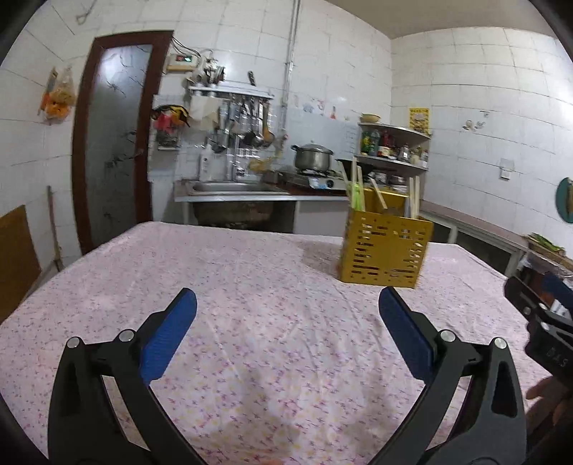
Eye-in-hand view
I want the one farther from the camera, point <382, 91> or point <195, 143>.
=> Point <382, 91>.
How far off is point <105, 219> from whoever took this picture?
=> 119.9 centimeters.
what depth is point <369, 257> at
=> 36.4 centimeters.
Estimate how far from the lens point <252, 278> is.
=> 36.5 centimeters.
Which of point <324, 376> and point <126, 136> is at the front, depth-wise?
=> Point <324, 376>.
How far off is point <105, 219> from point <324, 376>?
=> 170.1 centimeters.
